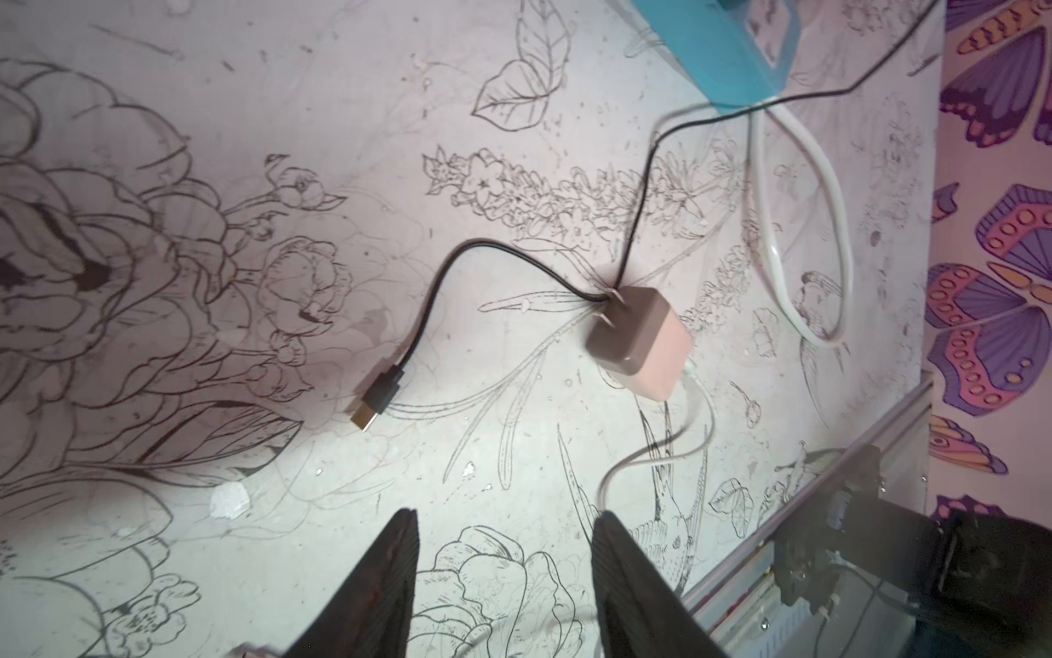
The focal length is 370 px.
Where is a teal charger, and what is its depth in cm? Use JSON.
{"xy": [732, 42], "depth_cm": 18.8}
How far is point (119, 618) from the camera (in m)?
0.113
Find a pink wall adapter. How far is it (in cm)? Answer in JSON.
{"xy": [641, 344], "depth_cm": 17.7}
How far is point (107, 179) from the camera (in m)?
0.103
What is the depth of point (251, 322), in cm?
12.3
